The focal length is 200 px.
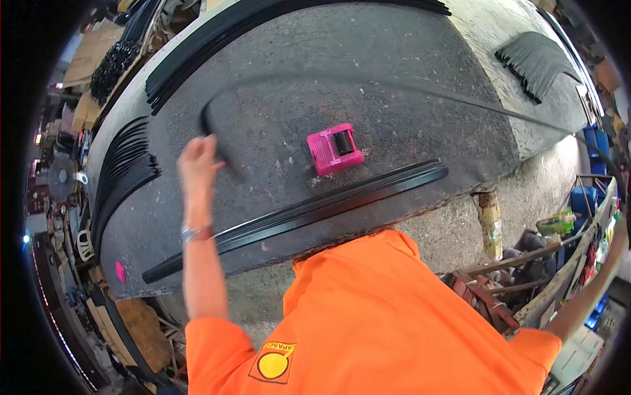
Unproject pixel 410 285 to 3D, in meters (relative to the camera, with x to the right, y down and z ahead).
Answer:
(0.121, 0.130, 0.287)

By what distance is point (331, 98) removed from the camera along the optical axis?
1.553 feet

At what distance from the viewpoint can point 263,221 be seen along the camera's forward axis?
1.644 ft

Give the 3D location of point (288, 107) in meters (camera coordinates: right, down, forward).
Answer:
(-0.121, -0.255, 0.487)

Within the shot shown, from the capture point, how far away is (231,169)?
509 millimetres

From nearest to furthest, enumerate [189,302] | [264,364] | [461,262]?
1. [264,364]
2. [189,302]
3. [461,262]

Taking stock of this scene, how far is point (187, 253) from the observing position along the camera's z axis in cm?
26.8

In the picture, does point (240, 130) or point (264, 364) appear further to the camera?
point (240, 130)

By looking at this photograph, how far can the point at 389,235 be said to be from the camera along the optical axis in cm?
54.4

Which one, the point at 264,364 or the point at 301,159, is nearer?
the point at 264,364

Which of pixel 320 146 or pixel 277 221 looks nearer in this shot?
pixel 320 146

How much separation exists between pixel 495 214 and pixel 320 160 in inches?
25.21

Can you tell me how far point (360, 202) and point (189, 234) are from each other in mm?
370

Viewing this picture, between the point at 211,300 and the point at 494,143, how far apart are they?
0.768 m

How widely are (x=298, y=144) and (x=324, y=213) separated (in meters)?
0.185

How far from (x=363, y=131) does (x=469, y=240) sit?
52.48 inches

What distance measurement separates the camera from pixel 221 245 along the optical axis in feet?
1.664

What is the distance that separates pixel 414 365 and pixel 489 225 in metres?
0.684

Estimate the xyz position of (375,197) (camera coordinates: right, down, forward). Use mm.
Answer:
(97, -14, 474)

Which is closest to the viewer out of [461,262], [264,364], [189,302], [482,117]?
[264,364]

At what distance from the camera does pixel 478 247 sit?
1.267 meters

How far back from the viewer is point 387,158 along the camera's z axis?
0.469 metres

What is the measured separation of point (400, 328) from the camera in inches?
8.09
